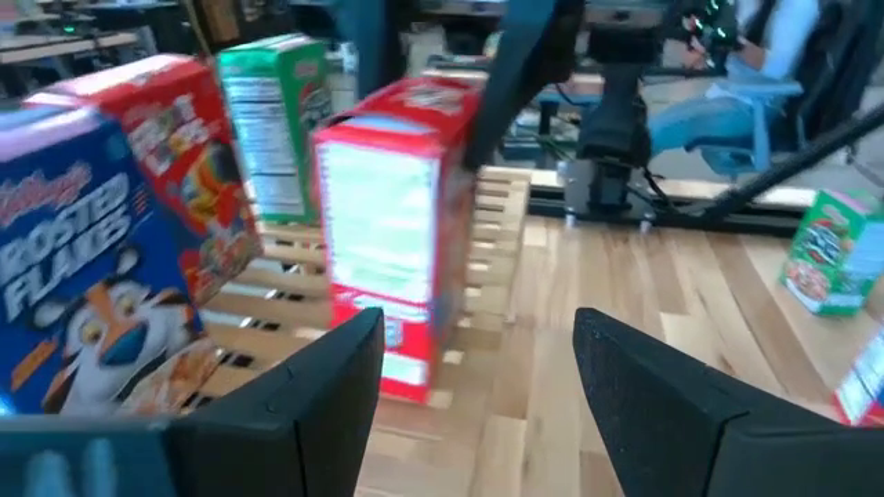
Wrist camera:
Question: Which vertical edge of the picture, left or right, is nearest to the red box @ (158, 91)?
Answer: left

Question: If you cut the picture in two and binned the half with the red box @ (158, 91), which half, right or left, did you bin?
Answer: left

